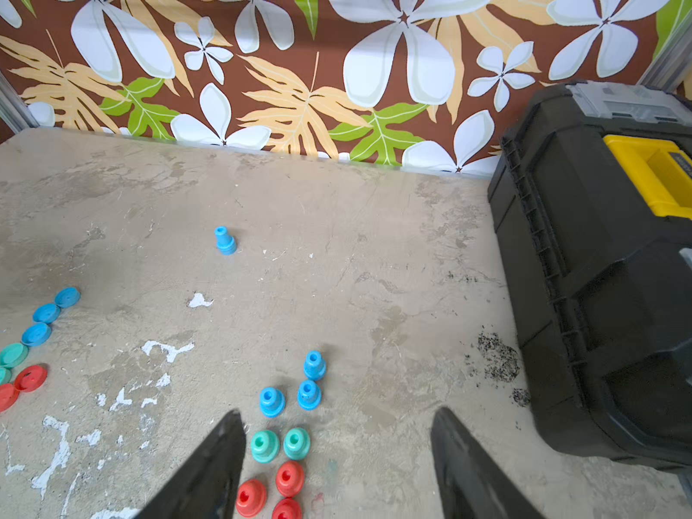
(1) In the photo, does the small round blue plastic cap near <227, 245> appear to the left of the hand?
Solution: yes
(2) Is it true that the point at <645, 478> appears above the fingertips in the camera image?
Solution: no
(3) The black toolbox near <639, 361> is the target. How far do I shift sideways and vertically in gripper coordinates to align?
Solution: 20.4 centimetres right, 5.9 centimetres down
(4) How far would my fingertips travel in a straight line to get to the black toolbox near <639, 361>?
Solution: ~23.0 centimetres
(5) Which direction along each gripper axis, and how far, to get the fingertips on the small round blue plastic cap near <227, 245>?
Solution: 16.4 centimetres left, 8.9 centimetres down, 32.8 centimetres forward
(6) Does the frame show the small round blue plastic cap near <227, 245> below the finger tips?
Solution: no
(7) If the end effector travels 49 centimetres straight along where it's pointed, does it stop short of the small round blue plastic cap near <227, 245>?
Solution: no
